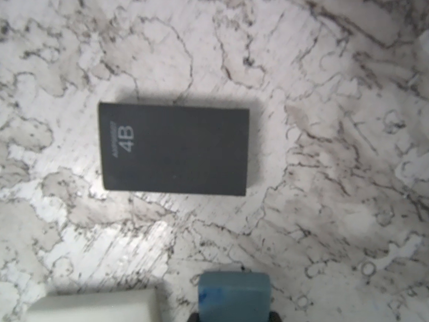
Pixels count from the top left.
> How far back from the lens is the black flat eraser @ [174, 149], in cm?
8.0 cm
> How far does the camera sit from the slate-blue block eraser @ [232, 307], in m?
0.085 m
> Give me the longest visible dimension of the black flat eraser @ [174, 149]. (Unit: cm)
4.6 cm
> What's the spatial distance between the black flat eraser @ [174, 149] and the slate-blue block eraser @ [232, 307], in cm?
5.2 cm
